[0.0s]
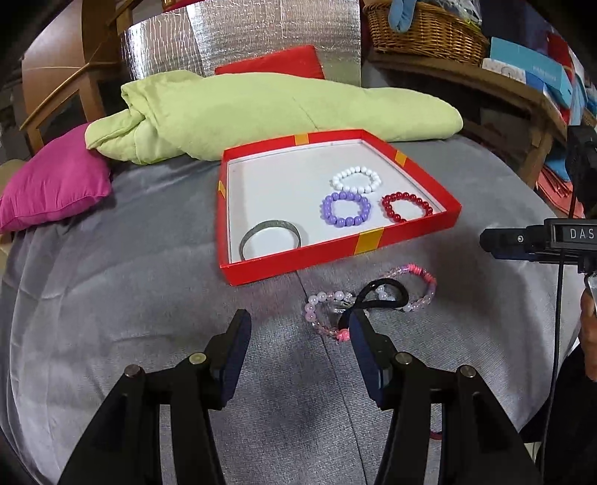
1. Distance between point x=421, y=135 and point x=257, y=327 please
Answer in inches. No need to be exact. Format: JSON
{"estimate_in": 20}
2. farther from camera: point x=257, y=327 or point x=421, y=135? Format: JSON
{"estimate": "point x=421, y=135"}
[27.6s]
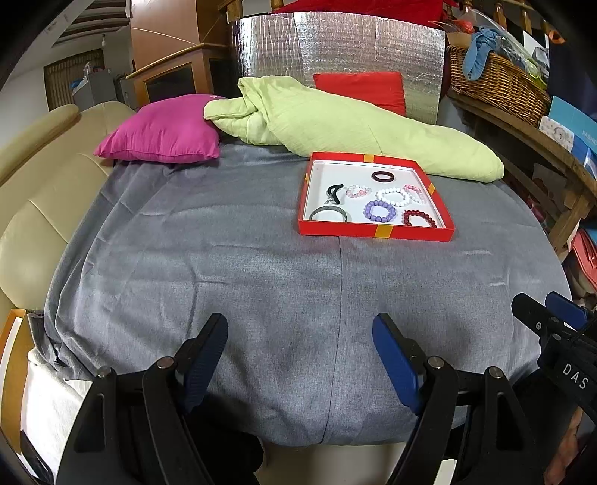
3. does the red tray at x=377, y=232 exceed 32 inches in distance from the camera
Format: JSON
{"estimate": false}
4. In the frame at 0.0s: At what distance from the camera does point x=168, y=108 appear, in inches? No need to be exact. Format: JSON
{"estimate_in": 12}
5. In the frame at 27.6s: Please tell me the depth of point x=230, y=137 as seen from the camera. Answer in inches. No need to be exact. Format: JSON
{"estimate_in": 24}
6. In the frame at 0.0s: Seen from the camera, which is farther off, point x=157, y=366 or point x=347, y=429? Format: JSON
{"estimate": "point x=157, y=366"}
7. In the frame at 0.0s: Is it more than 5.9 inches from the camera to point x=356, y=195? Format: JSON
{"estimate": true}
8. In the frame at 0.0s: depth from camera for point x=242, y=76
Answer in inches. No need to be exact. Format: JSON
{"estimate_in": 13}
